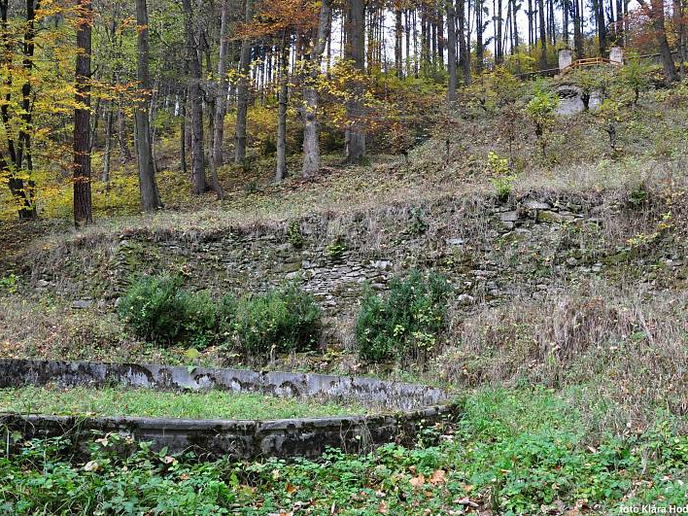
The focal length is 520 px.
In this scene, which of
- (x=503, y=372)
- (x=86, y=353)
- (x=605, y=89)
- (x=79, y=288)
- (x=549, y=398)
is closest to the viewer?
(x=549, y=398)

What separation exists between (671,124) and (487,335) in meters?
10.6

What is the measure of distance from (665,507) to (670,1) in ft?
90.6

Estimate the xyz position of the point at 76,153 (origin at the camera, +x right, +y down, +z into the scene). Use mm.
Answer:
(-7424, -2909, 14249)

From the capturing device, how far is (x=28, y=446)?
13.6 ft

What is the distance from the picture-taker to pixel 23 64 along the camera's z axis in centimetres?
1322

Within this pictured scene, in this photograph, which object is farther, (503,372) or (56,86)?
(56,86)

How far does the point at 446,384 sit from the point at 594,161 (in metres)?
8.61

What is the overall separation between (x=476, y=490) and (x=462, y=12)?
93.5 feet

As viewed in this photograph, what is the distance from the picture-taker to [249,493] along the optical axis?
13.4 ft

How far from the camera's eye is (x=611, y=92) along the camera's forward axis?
56.8ft

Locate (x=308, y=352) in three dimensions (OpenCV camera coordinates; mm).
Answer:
(-664, 1756, 9696)

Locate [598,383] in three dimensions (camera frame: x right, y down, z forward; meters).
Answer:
(3.00, 1.48, 6.25)

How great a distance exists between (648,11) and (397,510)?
22673 mm

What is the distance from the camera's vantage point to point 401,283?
955cm

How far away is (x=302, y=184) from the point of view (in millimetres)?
16626

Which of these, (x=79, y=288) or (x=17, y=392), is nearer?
(x=17, y=392)

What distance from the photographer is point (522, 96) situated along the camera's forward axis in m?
20.6

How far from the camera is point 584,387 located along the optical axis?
619 cm

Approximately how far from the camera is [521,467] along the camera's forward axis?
434 centimetres

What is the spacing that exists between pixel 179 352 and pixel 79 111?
865 cm

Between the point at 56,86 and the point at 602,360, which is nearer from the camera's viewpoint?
the point at 602,360

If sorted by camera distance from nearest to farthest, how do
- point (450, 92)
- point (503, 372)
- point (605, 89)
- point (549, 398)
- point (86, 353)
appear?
point (549, 398)
point (503, 372)
point (86, 353)
point (605, 89)
point (450, 92)
